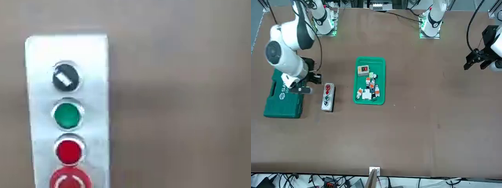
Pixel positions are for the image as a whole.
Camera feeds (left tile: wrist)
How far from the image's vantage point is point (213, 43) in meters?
0.386

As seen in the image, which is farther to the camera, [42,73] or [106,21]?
[106,21]

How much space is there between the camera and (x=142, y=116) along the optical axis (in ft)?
1.288

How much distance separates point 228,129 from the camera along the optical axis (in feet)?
1.314

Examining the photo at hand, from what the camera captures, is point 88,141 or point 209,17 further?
point 209,17

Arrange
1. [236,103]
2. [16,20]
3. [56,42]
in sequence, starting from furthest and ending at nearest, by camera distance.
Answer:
[236,103], [16,20], [56,42]

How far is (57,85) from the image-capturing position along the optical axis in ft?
0.994

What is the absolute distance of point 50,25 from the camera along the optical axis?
37.3cm

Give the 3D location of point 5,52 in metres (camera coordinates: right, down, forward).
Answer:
(-0.127, -0.043, 0.374)

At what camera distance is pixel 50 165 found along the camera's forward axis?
0.321 metres

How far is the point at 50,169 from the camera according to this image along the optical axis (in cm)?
32.1

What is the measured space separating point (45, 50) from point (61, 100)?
4.5 centimetres

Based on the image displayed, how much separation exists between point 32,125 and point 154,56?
0.148 metres

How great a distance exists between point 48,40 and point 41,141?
0.091 meters

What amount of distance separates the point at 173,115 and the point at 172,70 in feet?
0.162

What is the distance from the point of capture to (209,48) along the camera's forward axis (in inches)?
15.20

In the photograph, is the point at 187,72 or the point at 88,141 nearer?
the point at 88,141

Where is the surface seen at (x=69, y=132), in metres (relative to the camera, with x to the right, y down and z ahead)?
(-0.051, 0.035, 0.319)

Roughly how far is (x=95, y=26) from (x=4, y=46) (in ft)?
0.320

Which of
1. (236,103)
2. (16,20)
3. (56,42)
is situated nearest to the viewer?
(56,42)

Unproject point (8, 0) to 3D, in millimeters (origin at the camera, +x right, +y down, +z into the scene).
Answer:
(-119, -94, 367)

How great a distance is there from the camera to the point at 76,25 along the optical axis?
37.4cm

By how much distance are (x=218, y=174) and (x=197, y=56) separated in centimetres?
13.6
